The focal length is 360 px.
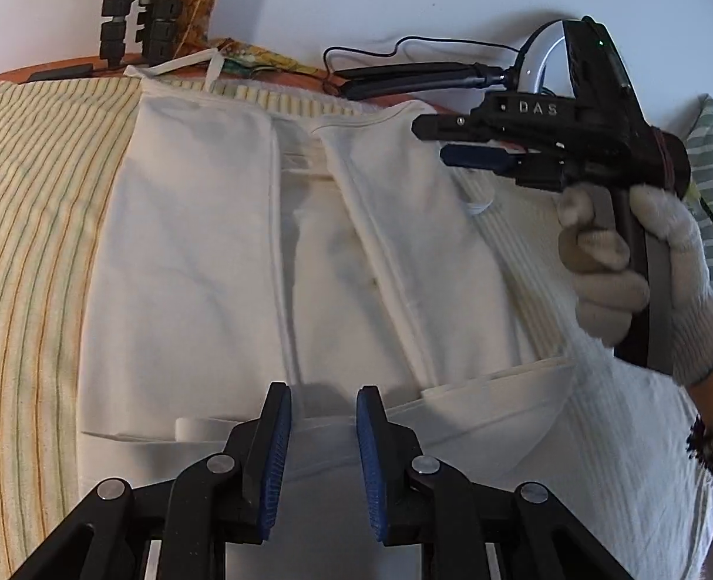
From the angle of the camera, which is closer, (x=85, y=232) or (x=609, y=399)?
(x=85, y=232)

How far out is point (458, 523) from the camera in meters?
0.056

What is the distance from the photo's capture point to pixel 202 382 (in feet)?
0.363

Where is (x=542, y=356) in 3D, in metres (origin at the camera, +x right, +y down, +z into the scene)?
(0.114, 0.039, 0.197)

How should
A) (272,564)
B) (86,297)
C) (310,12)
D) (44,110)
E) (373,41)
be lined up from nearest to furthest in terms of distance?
(272,564) < (86,297) < (44,110) < (310,12) < (373,41)

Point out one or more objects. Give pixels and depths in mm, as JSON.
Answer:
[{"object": "cream garment", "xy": [227, 261], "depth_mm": 142}]

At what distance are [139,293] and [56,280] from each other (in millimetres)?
44

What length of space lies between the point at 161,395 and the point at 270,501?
0.186 feet

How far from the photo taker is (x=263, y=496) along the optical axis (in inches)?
2.61

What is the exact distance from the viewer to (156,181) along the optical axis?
152mm

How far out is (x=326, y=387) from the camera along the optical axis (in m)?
0.129

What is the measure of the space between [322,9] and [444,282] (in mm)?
318

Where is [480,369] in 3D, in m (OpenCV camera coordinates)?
(0.059, 0.037, 0.161)

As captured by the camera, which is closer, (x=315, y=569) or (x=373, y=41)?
(x=315, y=569)

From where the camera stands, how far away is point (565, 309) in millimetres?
238

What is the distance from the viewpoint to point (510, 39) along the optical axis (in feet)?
1.143

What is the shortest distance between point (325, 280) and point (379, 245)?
0.036 meters

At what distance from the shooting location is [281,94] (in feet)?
0.860
